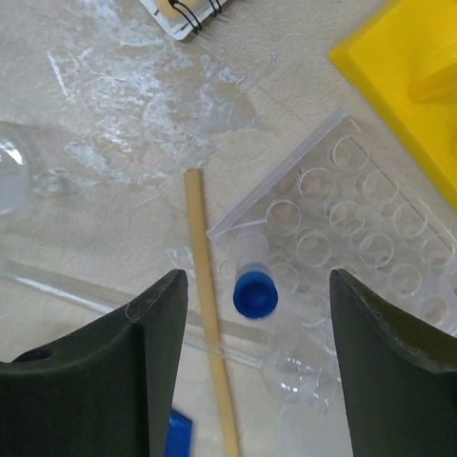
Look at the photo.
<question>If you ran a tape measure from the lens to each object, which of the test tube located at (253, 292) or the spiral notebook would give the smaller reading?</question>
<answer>The test tube.</answer>
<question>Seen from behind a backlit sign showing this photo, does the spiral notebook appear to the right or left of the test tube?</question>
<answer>Right.</answer>
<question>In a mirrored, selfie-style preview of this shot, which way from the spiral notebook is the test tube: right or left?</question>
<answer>Left.</answer>
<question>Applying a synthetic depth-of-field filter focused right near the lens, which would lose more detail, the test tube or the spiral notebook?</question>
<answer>The spiral notebook.</answer>
